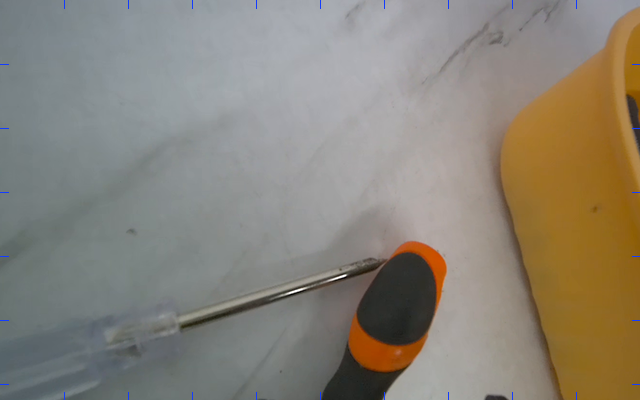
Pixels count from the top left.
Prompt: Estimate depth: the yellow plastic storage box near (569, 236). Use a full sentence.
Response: The yellow plastic storage box near (569, 236) is at a depth of 0.116 metres.

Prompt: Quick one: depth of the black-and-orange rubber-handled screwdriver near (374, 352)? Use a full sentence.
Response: The black-and-orange rubber-handled screwdriver near (374, 352) lies at roughly 0.093 metres from the camera.

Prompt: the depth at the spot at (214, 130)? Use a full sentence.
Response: The depth of the spot at (214, 130) is 0.116 metres.

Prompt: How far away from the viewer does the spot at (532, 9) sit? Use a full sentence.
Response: The estimated depth of the spot at (532, 9) from the camera is 0.192 metres.

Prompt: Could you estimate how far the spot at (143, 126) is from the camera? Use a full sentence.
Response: The estimated depth of the spot at (143, 126) from the camera is 0.110 metres.

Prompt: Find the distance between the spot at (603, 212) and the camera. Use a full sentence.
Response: The distance from the camera to the spot at (603, 212) is 0.101 metres.

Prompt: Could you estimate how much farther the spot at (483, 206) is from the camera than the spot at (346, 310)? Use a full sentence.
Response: From the camera, the spot at (483, 206) is more distant than the spot at (346, 310) by 0.031 metres.

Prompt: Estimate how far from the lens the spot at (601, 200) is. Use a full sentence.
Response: The camera sees the spot at (601, 200) at a depth of 0.101 metres.

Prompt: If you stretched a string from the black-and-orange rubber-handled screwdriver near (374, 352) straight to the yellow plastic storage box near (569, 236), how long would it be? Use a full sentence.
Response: In the real scene, the black-and-orange rubber-handled screwdriver near (374, 352) and the yellow plastic storage box near (569, 236) are separated by 0.091 metres, point to point.

